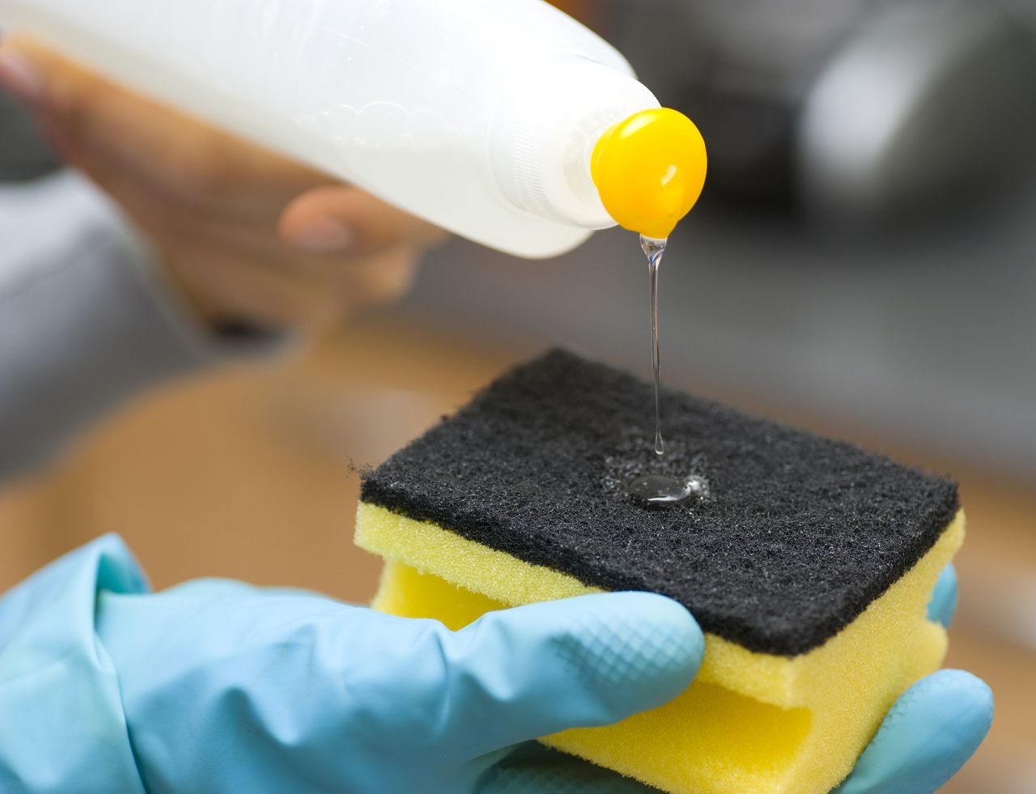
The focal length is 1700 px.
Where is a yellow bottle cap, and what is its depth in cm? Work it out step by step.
Pixel: (650, 170)
Endpoints: (635, 231), (666, 108)
Apparent size = sqrt((666 - 635)^2 + (231 - 108)^2) = 127 px
Physical size: about 2.3 cm
Distance = focal length * physical size / apparent size = 1700 * 2.3 / 127 = 30.8 cm
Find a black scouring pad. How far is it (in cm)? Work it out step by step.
Pixel: (693, 554)
Endpoints: (403, 450), (921, 554)
Apparent size = sqrt((921 - 403)^2 + (554 - 450)^2) = 528 px
Physical size: about 10.1 cm
Distance = focal length * physical size / apparent size = 1700 * 10.1 / 528 = 32.5 cm
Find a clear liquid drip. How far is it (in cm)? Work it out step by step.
Pixel: (653, 269)
Endpoints: (653, 239), (659, 454)
Apparent size = sqrt((659 - 653)^2 + (454 - 239)^2) = 215 px
Physical size: about 4.1 cm
Distance = focal length * physical size / apparent size = 1700 * 4.1 / 215 = 32.4 cm
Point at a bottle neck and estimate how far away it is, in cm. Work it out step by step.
Pixel: (561, 137)
Endpoints: (529, 211), (589, 60)
Apparent size = sqrt((589 - 529)^2 + (211 - 60)^2) = 162 px
Physical size: about 3.1 cm
Distance = focal length * physical size / apparent size = 1700 * 3.1 / 162 = 32.5 cm
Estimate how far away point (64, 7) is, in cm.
41.1
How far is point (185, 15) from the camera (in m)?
0.384
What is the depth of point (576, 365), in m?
0.373
